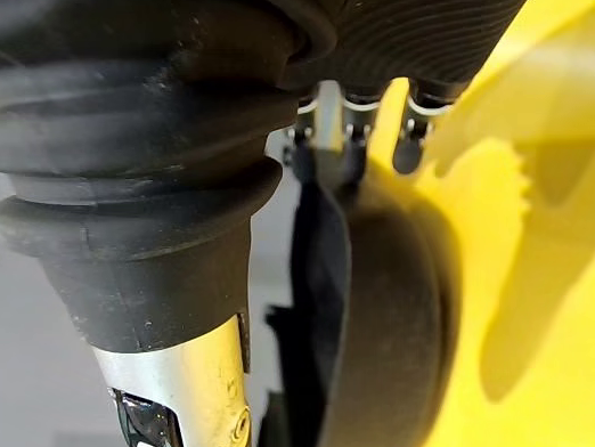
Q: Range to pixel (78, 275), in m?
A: Around 0.064m.
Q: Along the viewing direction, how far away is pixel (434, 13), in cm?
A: Around 6.6cm.
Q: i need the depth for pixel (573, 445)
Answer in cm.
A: Its depth is about 15.1cm.
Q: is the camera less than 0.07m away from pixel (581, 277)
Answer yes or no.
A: No
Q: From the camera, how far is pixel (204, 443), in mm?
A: It's 92mm away.
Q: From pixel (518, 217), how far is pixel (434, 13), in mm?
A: Around 151mm.
